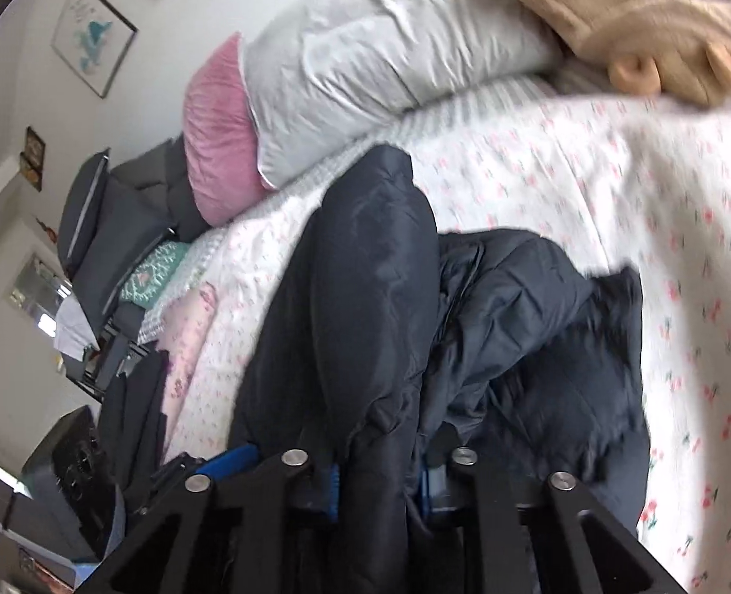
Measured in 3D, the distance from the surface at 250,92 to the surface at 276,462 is 0.973 m.
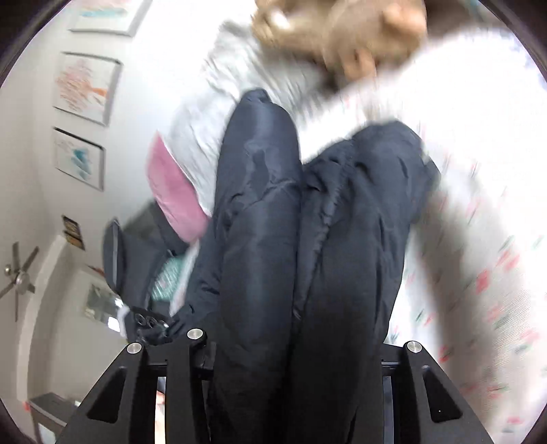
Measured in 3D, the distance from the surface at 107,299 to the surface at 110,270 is 1.849 m.
